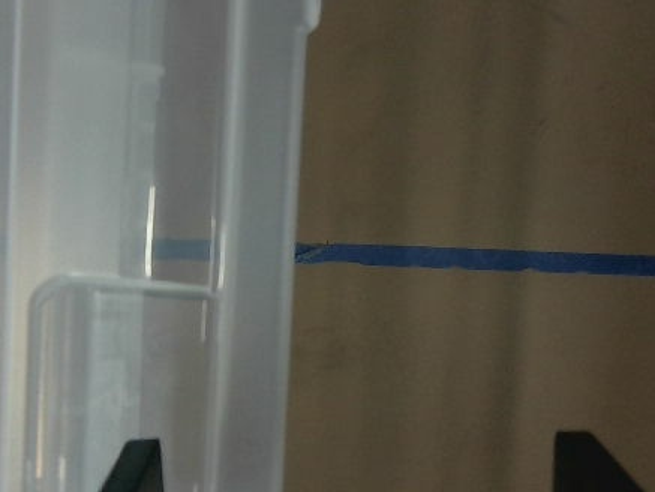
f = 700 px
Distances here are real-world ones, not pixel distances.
Report the point-to-point distance between point x=457, y=248 and point x=417, y=77.
8.4 centimetres.

Give me the depth of point x=457, y=248.
33.8 centimetres.

Estimate how far from the lens point x=417, y=77 is.
32.5 centimetres.

Any idea how far point x=624, y=254 is from point x=328, y=116?
15.7 centimetres.

Is the gap between the camera and point x=291, y=374 smaller than 72 centimetres? (yes/no)
Yes.

Tell me if point x=328, y=116 is beyond 20 centimetres from the camera. (yes/no)
Yes.

What distance separates point x=624, y=254 from the camera?
34.2 centimetres.

i need the depth for point x=391, y=24
32.1 centimetres.

